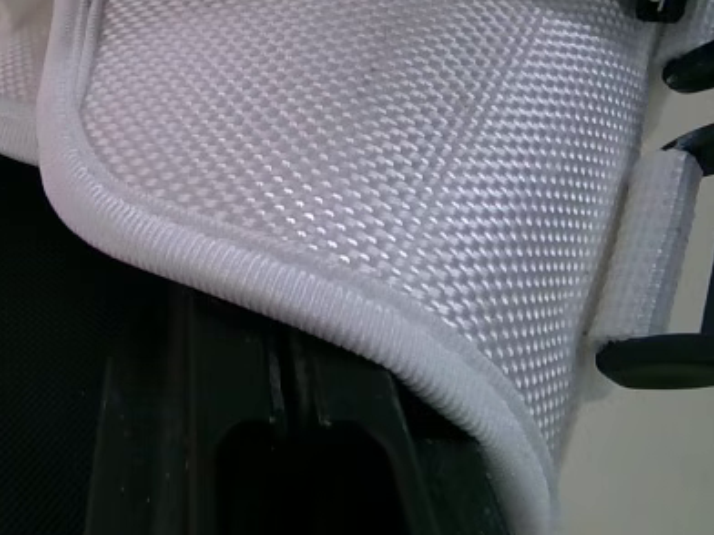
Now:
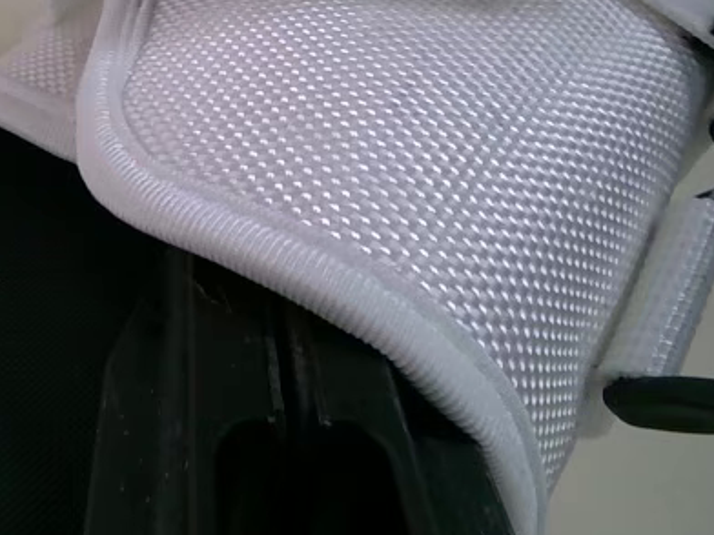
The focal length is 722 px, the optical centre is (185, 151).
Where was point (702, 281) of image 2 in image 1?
moved
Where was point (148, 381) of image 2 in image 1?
on the gripper
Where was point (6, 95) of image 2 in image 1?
moved
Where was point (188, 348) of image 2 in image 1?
on the gripper
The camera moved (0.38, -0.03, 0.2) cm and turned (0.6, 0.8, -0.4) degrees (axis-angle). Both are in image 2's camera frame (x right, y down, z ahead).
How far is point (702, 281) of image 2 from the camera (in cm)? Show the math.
In image 1: it moved, so can't triangulate
Depth by eye ≈ 8.6 cm
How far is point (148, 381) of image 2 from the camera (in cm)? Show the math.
In image 1: it moves with the camera, so can't triangulate
Depth by eye ≈ 5.9 cm
